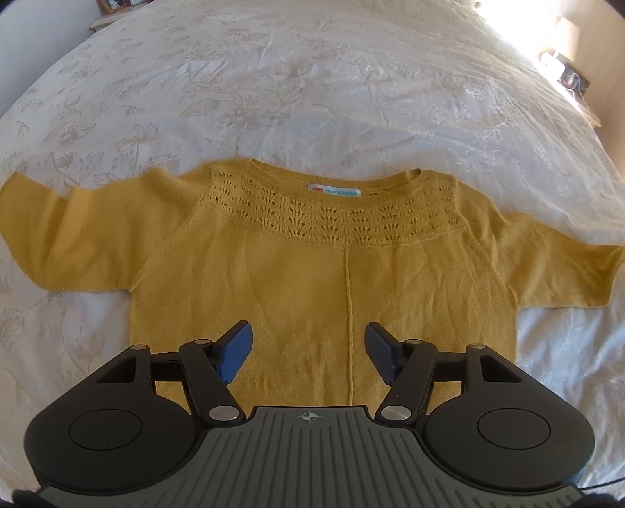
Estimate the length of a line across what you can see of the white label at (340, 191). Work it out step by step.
Actual span ≈ 6.4 cm
Endpoints: (307, 188), (361, 193)
Span in the image = sqrt((361 - 307)^2 + (193 - 188)^2) = 54 px
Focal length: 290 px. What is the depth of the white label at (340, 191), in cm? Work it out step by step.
Depth = focal length * actual span / span in the image = 290 * 6.4 / 54 = 34.4 cm
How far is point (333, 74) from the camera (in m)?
0.453
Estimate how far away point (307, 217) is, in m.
0.308
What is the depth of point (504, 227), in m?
0.328
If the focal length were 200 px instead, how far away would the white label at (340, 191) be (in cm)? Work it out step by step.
Depth = focal length * actual span / span in the image = 200 * 6.4 / 54 = 23.7 cm
